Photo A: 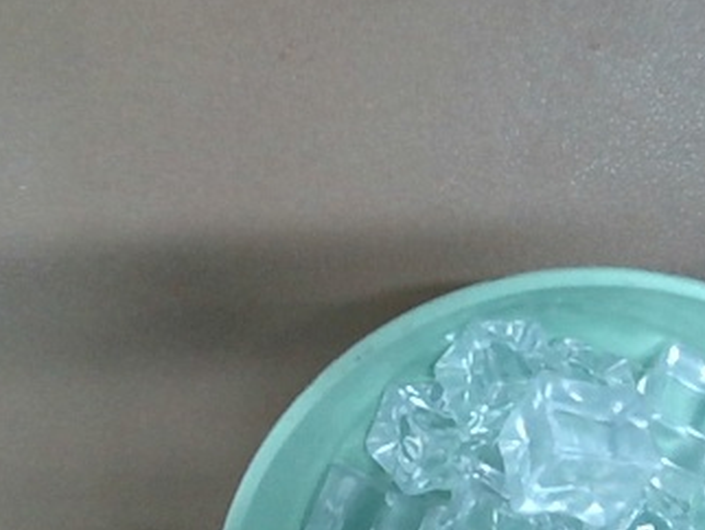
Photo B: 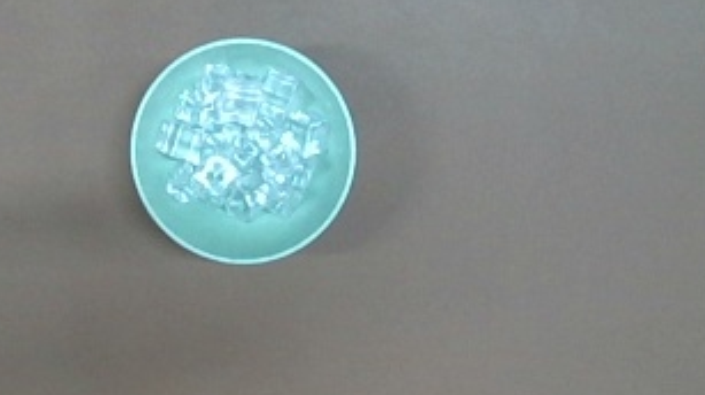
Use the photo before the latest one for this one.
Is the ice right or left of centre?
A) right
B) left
A

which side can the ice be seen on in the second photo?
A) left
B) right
A

